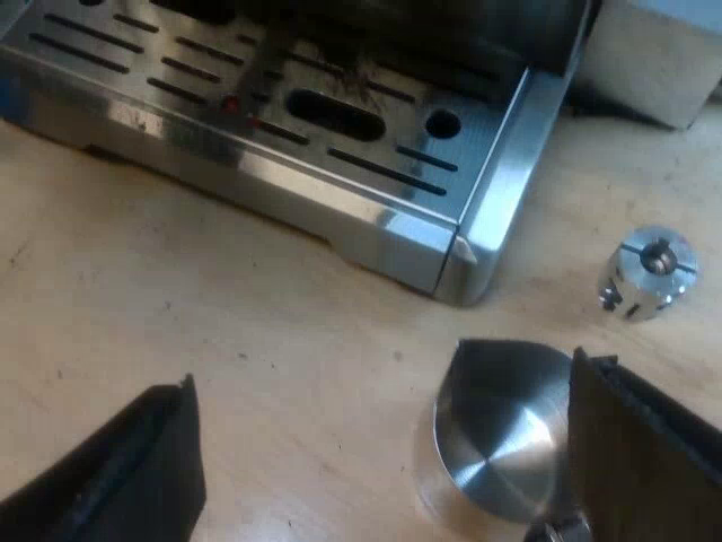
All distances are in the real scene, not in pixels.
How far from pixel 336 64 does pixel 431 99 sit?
2.30 inches

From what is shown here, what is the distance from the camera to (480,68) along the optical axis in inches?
15.28

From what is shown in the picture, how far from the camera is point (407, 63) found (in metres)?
0.390

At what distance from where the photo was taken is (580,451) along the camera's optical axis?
0.110 meters

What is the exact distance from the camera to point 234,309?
39.3 cm

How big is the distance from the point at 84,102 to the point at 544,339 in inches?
11.31

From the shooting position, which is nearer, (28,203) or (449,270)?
(449,270)

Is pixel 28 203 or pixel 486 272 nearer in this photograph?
pixel 486 272

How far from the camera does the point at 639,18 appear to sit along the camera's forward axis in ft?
1.254

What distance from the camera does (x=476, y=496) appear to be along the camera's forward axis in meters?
0.354

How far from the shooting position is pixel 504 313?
1.295 ft

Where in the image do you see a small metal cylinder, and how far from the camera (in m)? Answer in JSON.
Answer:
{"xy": [649, 272], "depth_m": 0.363}

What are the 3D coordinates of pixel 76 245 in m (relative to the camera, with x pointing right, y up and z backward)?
(-0.173, 0.022, -0.408)

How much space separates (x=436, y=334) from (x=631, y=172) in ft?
0.542

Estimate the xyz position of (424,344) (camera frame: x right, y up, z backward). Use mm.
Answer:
(30, -35, -386)

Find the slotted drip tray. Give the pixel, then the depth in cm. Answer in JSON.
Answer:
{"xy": [372, 220], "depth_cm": 35.6}

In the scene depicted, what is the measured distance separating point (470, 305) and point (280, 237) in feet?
0.392

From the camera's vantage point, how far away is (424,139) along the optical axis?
37.1cm

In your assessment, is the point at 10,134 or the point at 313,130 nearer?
the point at 313,130
